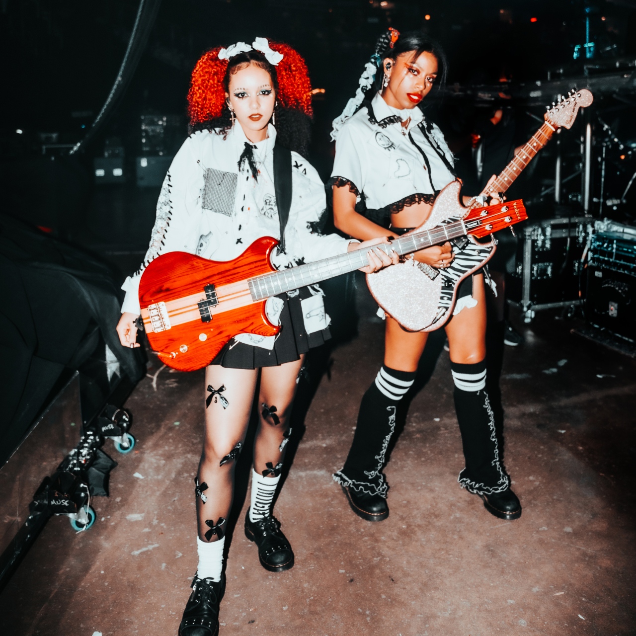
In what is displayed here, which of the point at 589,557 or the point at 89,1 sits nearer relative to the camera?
the point at 589,557

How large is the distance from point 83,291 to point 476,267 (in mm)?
2358

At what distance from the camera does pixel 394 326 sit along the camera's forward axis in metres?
2.32

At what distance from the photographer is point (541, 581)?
85.2 inches

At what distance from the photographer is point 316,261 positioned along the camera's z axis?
188 cm

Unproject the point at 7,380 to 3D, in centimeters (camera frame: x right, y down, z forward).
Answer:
(-143, 29, 249)

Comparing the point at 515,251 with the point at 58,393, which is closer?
the point at 58,393

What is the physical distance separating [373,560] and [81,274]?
241 cm

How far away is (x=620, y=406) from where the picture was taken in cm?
353

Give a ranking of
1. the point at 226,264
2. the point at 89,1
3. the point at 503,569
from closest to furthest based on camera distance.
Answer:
the point at 226,264 < the point at 503,569 < the point at 89,1

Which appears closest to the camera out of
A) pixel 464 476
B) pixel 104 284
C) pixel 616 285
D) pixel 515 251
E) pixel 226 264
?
pixel 226 264

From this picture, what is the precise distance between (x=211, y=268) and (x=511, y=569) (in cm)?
173

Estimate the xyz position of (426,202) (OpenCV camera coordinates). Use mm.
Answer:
(438, -469, 2186)

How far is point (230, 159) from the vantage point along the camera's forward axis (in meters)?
1.83

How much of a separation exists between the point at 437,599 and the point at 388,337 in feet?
3.48

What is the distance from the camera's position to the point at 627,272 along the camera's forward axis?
4.48 meters

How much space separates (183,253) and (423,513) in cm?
172

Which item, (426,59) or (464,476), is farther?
(464,476)

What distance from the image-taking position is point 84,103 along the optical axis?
11.0 meters

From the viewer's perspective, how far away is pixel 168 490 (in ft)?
9.34

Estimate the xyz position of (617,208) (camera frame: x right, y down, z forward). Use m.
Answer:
(3.43, -1.26, 6.18)

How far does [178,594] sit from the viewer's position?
2.16m

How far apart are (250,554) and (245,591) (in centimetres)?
22
